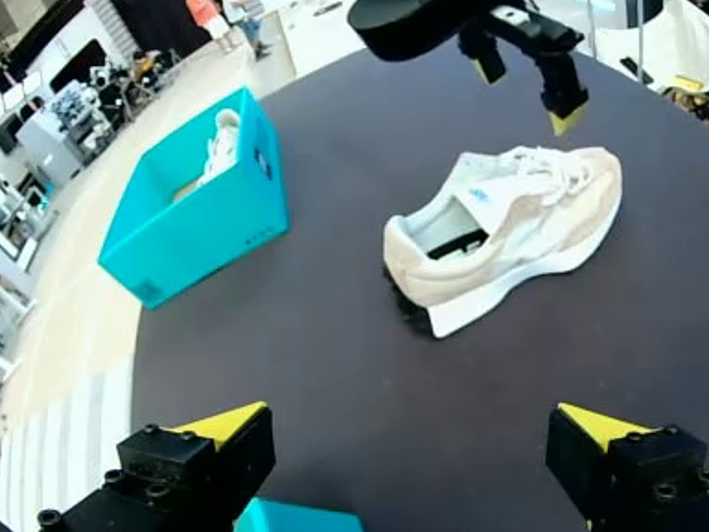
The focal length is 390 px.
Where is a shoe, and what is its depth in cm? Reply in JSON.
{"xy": [509, 229], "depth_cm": 32.8}
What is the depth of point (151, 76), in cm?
580.4
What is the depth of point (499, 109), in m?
0.597
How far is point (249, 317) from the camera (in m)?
0.483
